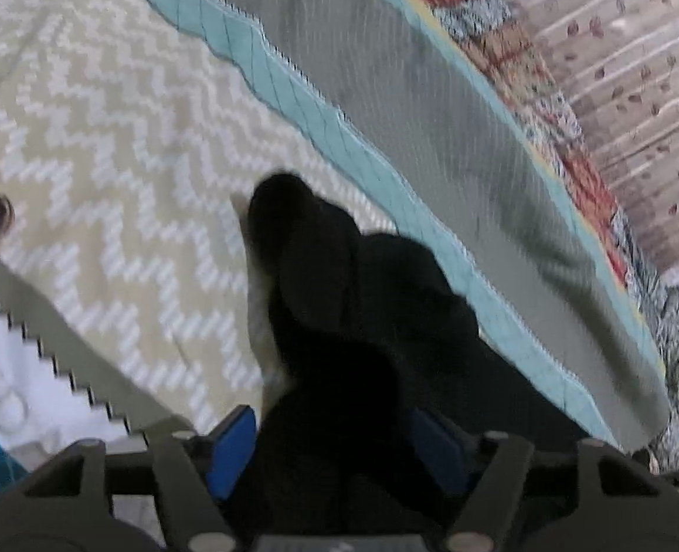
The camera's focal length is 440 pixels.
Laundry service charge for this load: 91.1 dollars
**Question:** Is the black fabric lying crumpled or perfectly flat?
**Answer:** Crumpled

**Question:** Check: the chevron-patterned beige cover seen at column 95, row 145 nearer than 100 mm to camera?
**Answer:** No

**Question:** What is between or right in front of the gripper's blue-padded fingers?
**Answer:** A black cloth

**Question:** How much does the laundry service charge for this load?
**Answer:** The laundry service charges 91.1 dollars for this load.

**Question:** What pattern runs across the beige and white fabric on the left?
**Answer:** White zigzag chevrons

